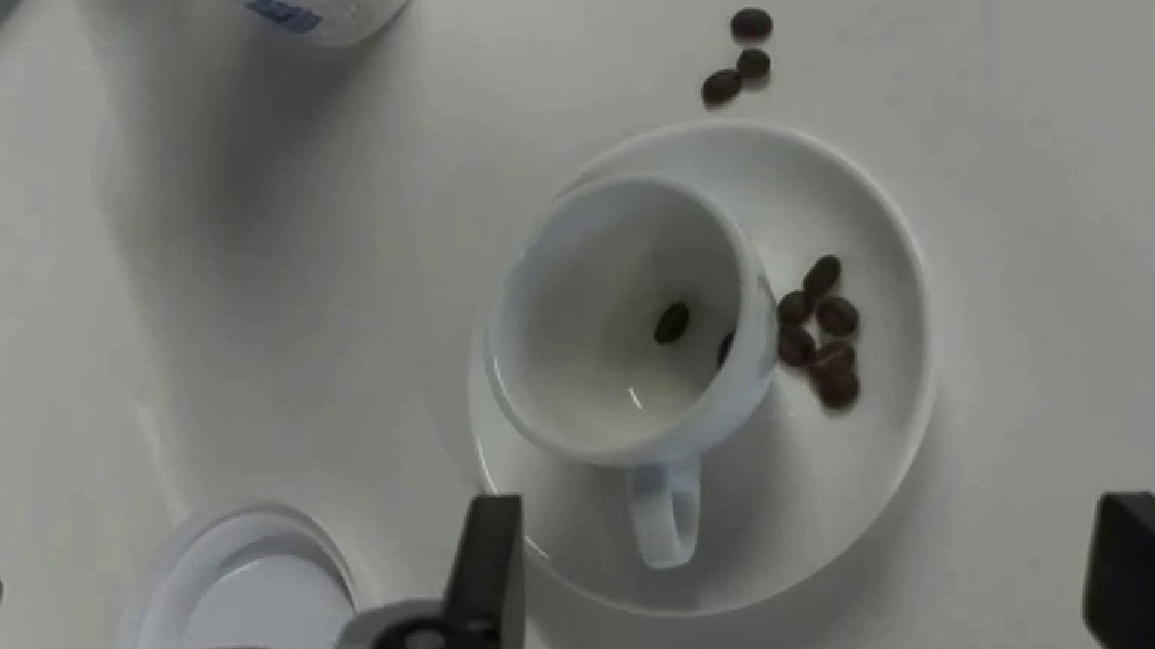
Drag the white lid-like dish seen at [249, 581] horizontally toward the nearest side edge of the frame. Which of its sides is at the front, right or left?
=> left
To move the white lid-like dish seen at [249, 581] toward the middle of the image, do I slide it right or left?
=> right
